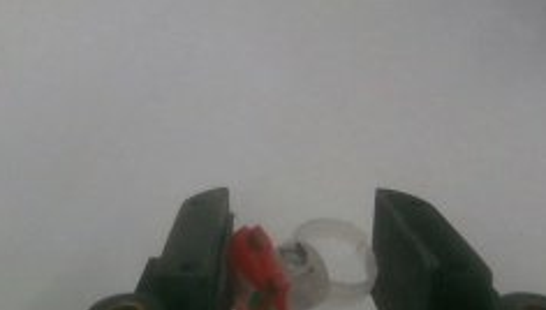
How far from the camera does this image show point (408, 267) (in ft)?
0.26

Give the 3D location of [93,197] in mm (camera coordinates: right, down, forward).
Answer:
(-60, 14, 164)

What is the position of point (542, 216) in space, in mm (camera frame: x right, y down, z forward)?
(98, 23, 185)

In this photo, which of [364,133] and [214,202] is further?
[364,133]

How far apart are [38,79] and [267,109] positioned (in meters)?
0.09

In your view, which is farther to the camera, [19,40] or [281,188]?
[19,40]

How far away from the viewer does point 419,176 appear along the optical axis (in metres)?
0.19

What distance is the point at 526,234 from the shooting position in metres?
0.18

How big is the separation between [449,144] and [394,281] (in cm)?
12.8

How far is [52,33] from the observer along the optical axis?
209 mm

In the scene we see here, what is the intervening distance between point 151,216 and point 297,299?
0.310 ft

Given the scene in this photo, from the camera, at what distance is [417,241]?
3.07 inches

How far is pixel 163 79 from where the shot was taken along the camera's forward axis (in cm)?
20.1

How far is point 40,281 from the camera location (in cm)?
14.5

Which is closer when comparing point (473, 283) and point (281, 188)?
point (473, 283)

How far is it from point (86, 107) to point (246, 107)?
60 millimetres

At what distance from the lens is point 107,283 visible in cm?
14.7
